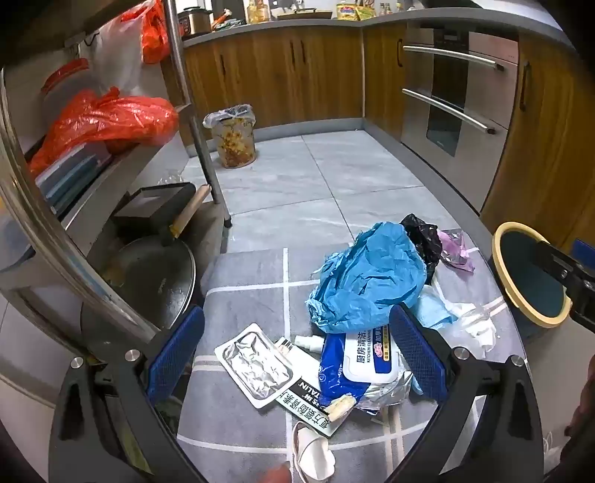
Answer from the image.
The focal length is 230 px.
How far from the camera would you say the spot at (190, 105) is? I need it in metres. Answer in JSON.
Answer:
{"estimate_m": 0.474}
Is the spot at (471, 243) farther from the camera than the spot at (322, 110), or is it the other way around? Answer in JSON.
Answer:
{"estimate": "spot at (322, 110)"}
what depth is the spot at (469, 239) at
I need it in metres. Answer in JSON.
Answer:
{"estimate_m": 0.367}
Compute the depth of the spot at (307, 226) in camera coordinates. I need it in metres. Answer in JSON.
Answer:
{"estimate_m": 0.783}
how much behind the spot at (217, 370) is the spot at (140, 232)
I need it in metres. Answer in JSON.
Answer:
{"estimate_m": 0.246}
